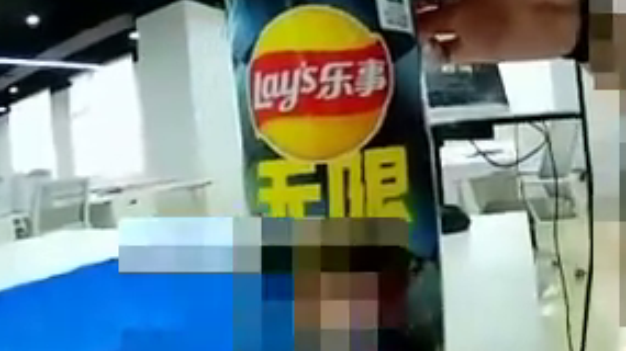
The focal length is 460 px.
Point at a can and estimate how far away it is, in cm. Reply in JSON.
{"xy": [326, 49], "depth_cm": 13.0}
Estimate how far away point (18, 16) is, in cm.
385.8
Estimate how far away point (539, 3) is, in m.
0.230
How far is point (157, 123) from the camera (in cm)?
447.0
